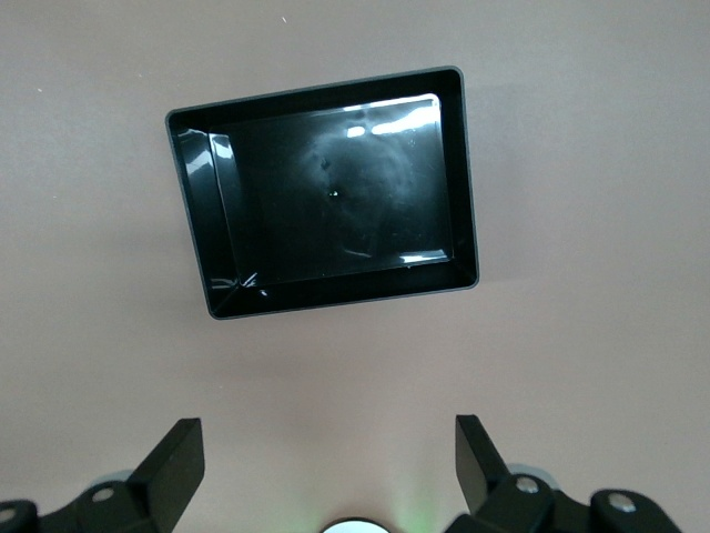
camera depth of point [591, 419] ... 64 centimeters.
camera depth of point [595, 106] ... 53 centimeters.
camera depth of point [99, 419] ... 67 centimeters.
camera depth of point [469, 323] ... 61 centimeters.
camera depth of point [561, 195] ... 56 centimeters.
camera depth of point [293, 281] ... 60 centimeters.
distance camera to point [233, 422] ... 66 centimeters.
